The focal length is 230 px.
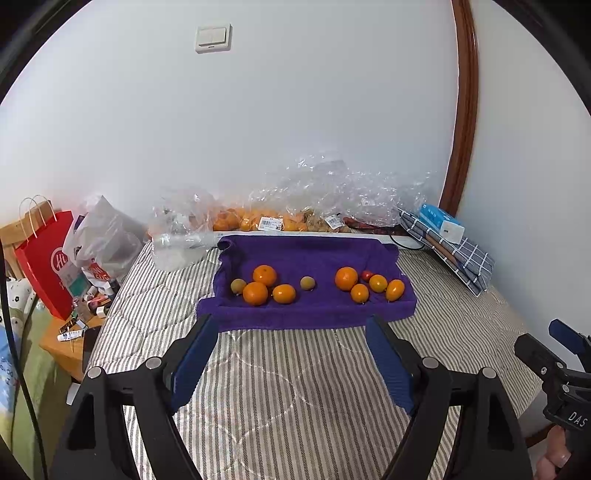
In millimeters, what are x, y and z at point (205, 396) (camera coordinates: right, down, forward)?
(-108, 174, 229)

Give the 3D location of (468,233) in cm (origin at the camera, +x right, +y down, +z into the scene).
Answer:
(61.7, -7.9, 61.4)

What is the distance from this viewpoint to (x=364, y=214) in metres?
0.551

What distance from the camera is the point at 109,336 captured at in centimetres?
26.8

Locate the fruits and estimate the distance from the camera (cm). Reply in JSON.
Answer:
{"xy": [306, 283], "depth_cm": 39.2}

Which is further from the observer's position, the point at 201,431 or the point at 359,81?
the point at 359,81

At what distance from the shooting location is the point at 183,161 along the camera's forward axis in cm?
51.9

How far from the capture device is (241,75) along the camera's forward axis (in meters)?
0.421

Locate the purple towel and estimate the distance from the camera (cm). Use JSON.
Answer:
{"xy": [307, 313], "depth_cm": 32.0}

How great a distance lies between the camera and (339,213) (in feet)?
1.882

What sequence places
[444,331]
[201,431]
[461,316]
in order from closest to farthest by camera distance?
[201,431] < [444,331] < [461,316]

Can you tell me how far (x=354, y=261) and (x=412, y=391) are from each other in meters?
0.419

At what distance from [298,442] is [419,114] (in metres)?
0.824

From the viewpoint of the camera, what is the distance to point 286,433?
201mm

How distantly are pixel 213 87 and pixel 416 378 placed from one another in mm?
634

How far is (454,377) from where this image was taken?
6.1 cm

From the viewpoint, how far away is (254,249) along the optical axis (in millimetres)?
472
